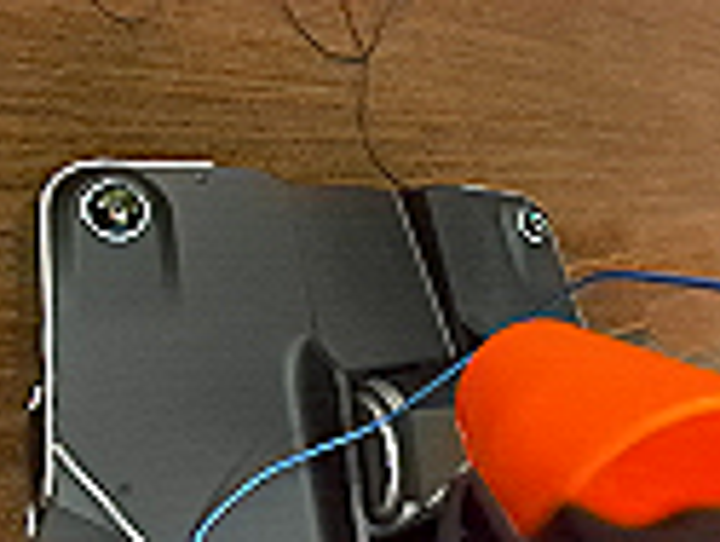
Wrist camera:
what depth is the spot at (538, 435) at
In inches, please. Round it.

5 inches

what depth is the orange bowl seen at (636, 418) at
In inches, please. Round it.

5 inches

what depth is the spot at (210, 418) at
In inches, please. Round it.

18 inches

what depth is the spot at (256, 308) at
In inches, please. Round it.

20 inches

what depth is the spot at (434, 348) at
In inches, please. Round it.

25 inches

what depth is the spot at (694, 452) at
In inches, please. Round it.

6 inches

